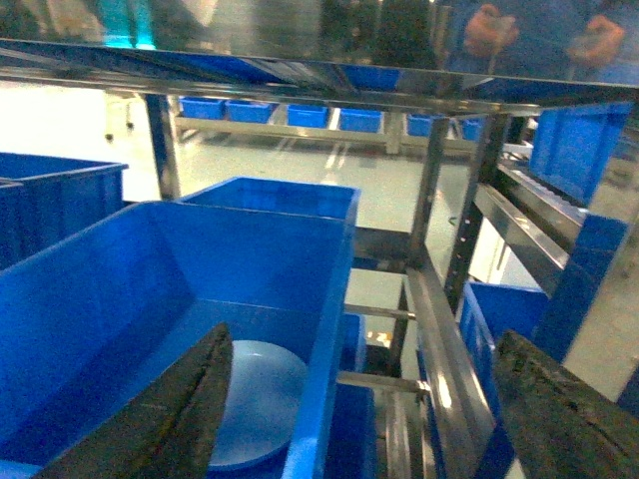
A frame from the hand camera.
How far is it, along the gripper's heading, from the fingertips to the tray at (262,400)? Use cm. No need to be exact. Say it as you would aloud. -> twenty-four centimetres
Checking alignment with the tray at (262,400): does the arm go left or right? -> left
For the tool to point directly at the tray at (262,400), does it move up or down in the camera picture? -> down
